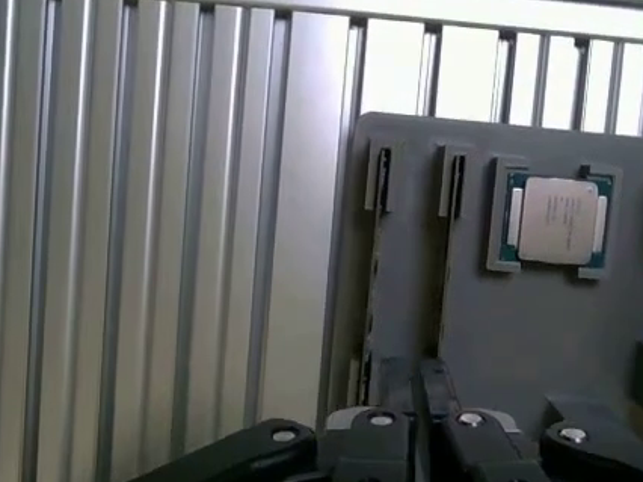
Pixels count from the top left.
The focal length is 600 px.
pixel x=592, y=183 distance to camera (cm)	28.9
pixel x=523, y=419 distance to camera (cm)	31.4
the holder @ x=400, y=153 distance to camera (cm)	29.7
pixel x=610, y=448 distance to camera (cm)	9.8
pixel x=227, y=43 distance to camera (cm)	32.0
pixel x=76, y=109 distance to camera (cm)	32.8
